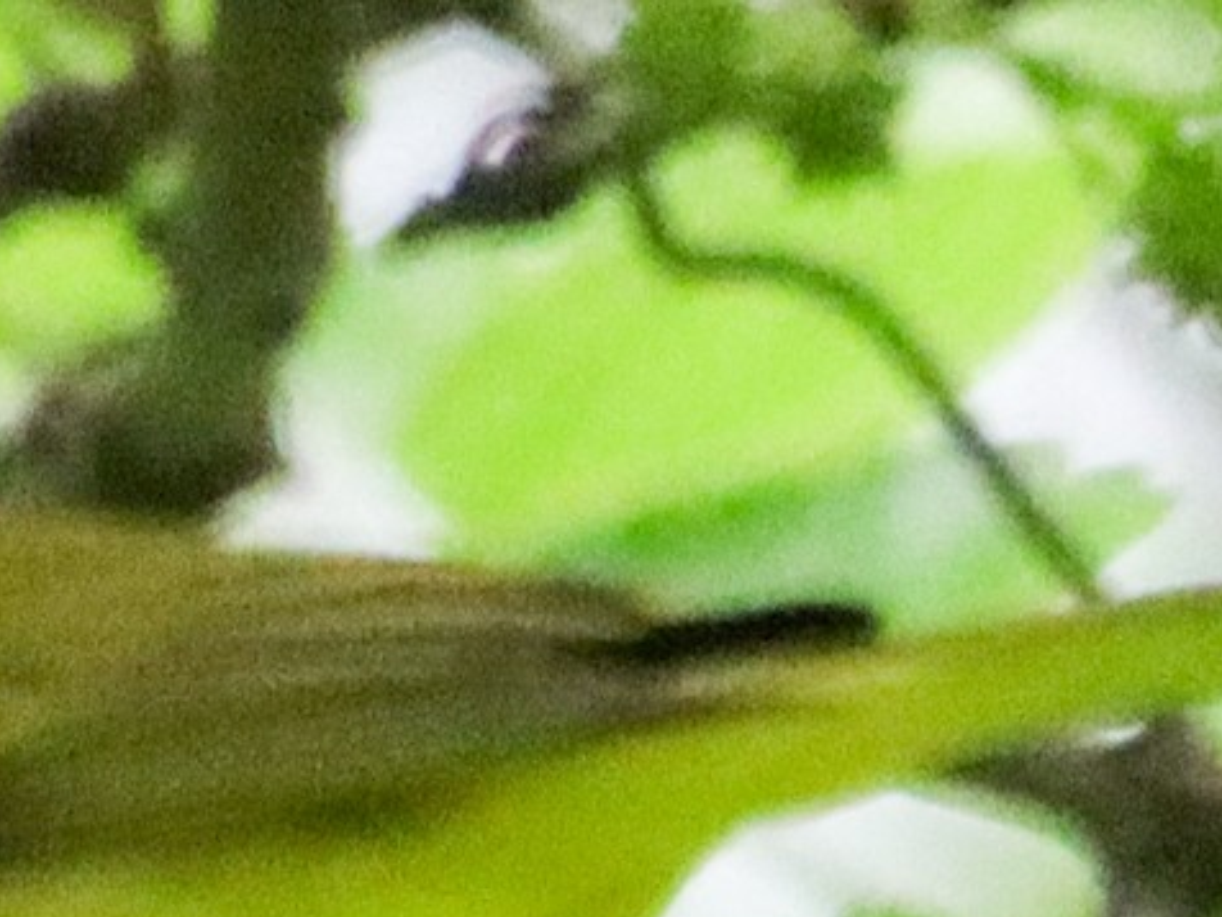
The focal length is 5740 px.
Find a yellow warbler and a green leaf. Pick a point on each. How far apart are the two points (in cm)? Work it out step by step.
Yellow warbler: at (47, 823), depth ≈ 31.5 cm
Green leaf: at (689, 358), depth ≈ 30.2 cm
Gap across the image ≈ 4.2 cm
Depth gap = 31.5 − 30.2 = 1.3 cm
Straight-line distance = √(gap across the image² + depth gap²) = √(4.2² + 1.3²) = 4.4 cm
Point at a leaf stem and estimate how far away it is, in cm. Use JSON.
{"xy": [881, 345], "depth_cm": 27.1}
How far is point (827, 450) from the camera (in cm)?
30.9
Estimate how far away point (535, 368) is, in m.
0.303
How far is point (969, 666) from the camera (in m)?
0.282
